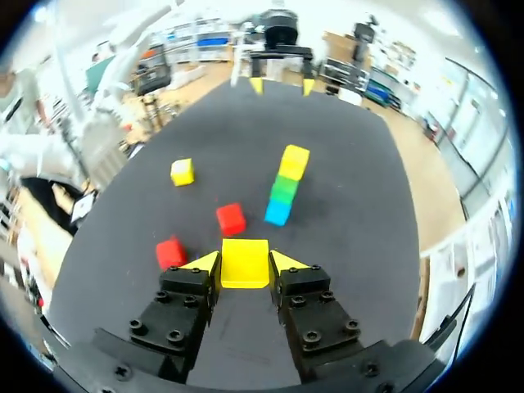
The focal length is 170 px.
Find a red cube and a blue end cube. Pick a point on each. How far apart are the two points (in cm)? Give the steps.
Red cube: at (230, 216), depth ~ 23.0 cm
Blue end cube: at (277, 213), depth ~ 23.6 cm
Gap across the image ~ 6.4 cm
Depth gap = 23.6 - 23.0 = 0.6 cm
Distance = sqrt(gap across the image**2 + depth gap**2) = sqrt(6.4**2 + 0.6**2) = 6.4 cm
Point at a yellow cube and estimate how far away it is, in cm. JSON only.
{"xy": [182, 175], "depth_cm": 27.6}
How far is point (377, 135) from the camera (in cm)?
42.6
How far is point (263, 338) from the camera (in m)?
0.158
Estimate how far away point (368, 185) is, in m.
0.303
